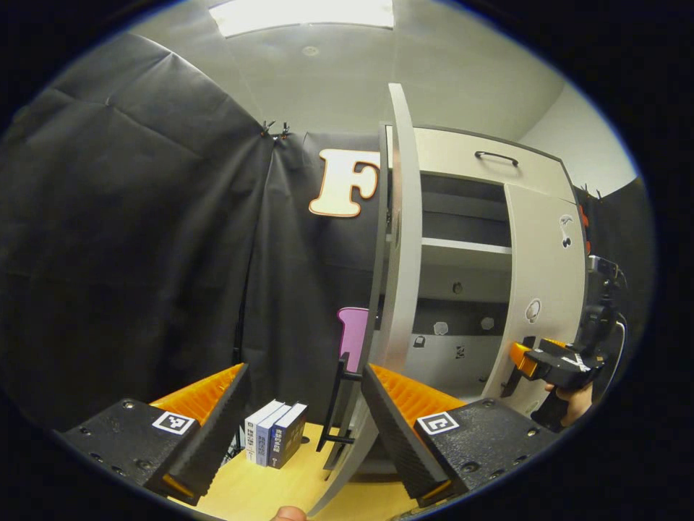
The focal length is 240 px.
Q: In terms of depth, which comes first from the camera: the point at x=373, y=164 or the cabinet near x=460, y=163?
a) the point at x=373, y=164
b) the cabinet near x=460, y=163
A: b
